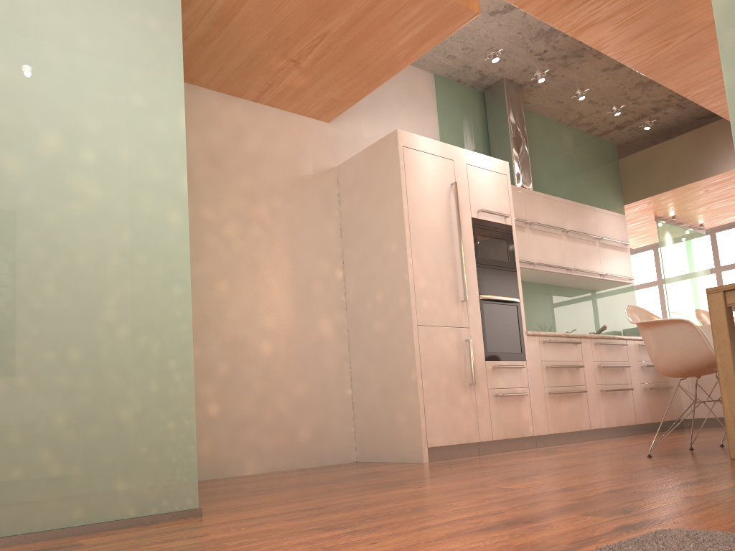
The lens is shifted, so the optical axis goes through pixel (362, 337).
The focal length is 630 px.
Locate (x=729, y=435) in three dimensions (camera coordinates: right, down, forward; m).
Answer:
(1.71, 0.46, 2.95)

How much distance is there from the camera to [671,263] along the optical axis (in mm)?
8139

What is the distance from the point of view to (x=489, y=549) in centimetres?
138

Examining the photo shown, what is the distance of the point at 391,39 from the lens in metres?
3.93

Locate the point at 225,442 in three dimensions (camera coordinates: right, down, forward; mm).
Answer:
(-875, 672, 4040)

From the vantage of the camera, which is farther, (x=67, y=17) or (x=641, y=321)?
(x=641, y=321)

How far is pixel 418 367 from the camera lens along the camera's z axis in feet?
13.7

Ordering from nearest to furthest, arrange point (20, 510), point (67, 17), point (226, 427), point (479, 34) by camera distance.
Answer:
point (20, 510) < point (67, 17) < point (226, 427) < point (479, 34)

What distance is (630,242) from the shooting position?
30.5 feet

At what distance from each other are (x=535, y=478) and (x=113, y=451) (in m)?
1.70

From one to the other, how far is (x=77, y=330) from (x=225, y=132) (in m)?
2.67

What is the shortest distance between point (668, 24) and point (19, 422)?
4542 millimetres

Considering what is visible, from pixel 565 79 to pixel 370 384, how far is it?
3712 mm

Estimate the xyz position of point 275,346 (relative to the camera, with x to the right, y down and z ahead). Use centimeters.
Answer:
(-60, 6, 437)

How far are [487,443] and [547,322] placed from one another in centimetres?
221

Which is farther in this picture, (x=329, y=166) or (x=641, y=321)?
(x=329, y=166)

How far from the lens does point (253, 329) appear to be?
4280mm

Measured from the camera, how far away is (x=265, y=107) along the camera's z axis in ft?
15.1

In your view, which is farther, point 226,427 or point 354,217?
point 354,217

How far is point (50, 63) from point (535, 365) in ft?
12.6

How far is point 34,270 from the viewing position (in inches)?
80.4

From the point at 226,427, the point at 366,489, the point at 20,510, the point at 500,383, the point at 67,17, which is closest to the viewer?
the point at 20,510

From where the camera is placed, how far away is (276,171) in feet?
15.0
